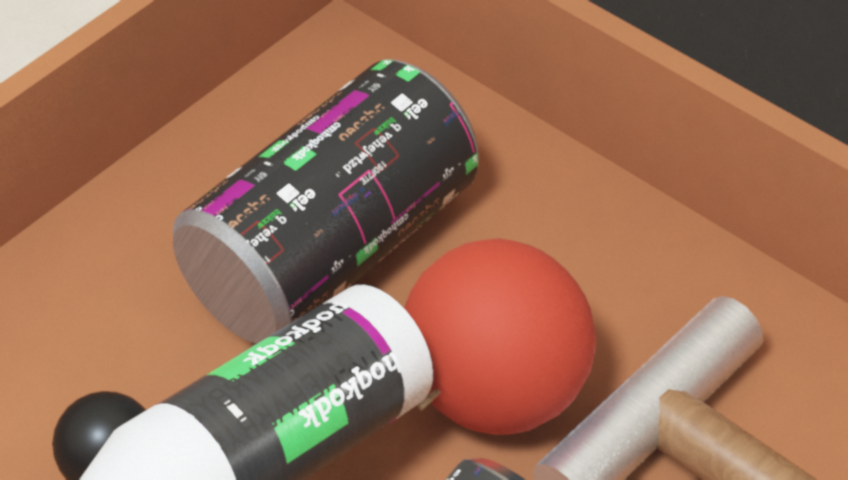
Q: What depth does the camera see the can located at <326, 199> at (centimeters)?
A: Roughly 78.7 centimetres from the viewpoint.
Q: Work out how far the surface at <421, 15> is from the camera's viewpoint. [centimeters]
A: About 91.6 centimetres from the camera.
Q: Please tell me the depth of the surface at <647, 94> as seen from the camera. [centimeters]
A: Its depth is about 83.6 centimetres.
